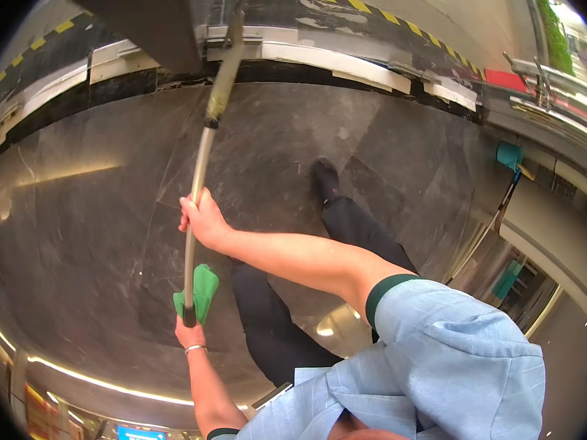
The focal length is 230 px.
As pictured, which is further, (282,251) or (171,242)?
(171,242)

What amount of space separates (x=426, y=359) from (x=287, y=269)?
0.24 m

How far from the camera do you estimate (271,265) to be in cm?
34.3

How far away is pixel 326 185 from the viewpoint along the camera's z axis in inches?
34.56

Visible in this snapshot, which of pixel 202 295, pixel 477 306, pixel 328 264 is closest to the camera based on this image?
pixel 477 306

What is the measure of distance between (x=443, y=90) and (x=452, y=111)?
0.17 metres

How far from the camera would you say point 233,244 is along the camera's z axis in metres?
0.36

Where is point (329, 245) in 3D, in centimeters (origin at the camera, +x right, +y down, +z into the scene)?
(5.1, 3.6, 32.0)

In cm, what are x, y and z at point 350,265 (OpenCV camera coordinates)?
(7.6, 6.0, 28.7)

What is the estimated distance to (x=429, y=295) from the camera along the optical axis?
7.75 inches

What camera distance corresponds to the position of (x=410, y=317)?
0.625 ft

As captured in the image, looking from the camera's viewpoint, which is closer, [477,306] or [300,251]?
[477,306]

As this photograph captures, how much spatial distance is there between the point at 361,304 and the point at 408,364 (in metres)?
0.13

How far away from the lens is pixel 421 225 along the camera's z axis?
1298 mm

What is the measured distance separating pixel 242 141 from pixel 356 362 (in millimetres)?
690

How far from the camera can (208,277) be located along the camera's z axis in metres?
0.70

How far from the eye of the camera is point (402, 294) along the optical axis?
0.713ft

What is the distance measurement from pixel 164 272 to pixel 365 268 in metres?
0.87

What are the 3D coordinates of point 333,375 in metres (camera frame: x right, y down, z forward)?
(0.052, 0.213, 0.250)

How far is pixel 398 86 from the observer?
2.515 feet

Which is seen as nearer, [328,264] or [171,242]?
[328,264]

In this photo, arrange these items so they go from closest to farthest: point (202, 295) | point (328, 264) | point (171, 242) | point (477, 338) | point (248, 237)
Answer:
point (477, 338) < point (328, 264) < point (248, 237) < point (202, 295) < point (171, 242)

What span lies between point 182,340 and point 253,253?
39.3cm
